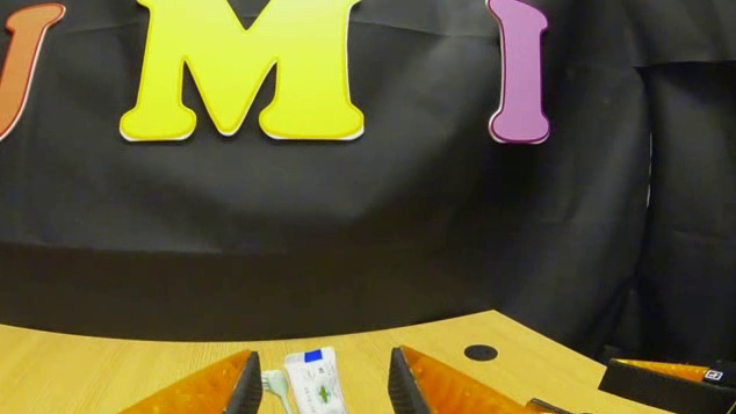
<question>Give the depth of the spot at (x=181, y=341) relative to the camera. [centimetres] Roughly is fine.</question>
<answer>Approximately 48 centimetres</answer>
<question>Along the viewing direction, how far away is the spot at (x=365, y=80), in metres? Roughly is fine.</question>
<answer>Approximately 0.52 metres</answer>
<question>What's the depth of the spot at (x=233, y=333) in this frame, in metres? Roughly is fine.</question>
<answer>Approximately 0.51 metres</answer>
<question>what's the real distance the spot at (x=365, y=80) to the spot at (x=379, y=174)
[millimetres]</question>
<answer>Approximately 160 millimetres</answer>
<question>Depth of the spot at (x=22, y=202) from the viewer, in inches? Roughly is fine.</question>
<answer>Approximately 14 inches</answer>
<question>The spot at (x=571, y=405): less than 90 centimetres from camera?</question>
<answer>Yes</answer>
